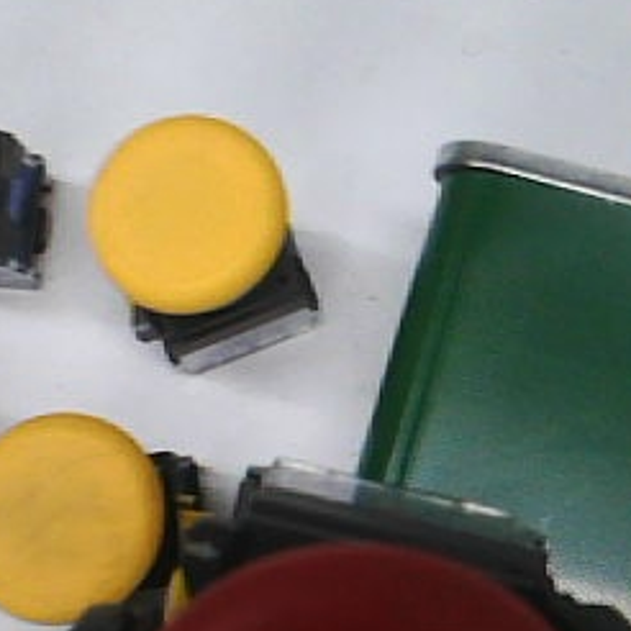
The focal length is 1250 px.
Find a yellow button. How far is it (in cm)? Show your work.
Position in the image: (188, 206)
Endpoints: (100, 258), (276, 169)
Size in pixels = sqrt((276 - 100)**2 + (258 - 169)**2) = 197 px
Physical size ~ 3.7 cm
Distance = focal length * physical size / size in pixels = 1250 * 3.7 / 197 = 23.5 cm
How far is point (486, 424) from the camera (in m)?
0.232
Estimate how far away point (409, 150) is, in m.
0.313
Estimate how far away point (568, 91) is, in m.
0.313
